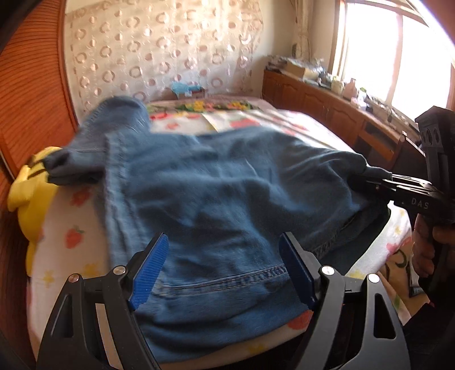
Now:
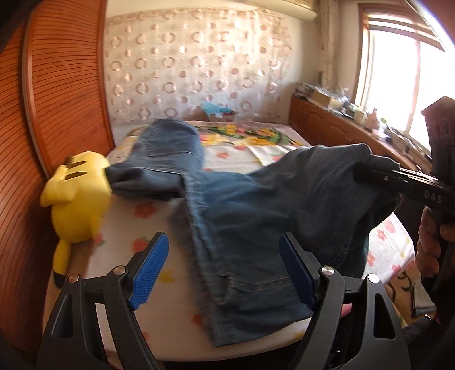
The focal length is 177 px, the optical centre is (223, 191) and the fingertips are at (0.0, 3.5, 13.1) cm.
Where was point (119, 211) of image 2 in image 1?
[59, 202]
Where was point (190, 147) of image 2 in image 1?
[130, 120]
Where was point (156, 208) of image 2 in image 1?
[91, 193]
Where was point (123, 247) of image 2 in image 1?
[58, 240]
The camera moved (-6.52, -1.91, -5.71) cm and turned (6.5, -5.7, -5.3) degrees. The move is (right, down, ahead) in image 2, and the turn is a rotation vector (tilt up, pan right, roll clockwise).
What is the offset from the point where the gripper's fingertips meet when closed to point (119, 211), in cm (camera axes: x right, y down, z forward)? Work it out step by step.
Match in image 1: (59, 202)
Lens distortion: too large to triangulate
Depth by eye ≈ 27.9 cm
Right of the camera ≈ -18.8 cm
Down from the camera ≈ 3.6 cm
Offset = (right, down, depth) − fingertips = (-18.8, 3.6, 27.9) − (0.0, 3.5, 13.1) = (-18.8, 0.1, 14.8) cm
Between the fingers? no
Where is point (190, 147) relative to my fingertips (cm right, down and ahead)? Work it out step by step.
Match in image 1: (130, 120)
Lens distortion: too large to triangulate
Depth by eye ≈ 35.5 cm
Right of the camera ≈ -6.8 cm
Down from the camera ≈ -9.3 cm
Offset = (right, down, depth) − fingertips = (-6.8, -9.3, 35.5) − (0.0, 3.5, 13.1) = (-6.8, -12.8, 22.4) cm
Between the fingers? no
